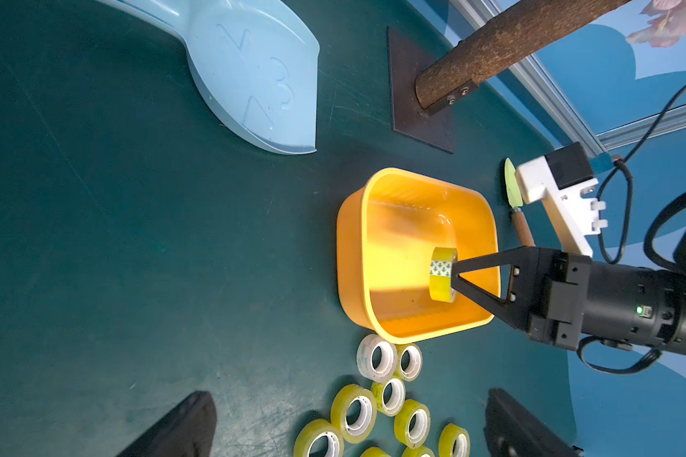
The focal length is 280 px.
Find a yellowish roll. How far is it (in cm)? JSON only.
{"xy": [356, 431], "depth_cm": 27.8}
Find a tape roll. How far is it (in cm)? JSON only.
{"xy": [318, 429], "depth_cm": 25.3}
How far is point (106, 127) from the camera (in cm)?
19.7
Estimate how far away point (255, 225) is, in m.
0.253
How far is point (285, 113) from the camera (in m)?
0.272
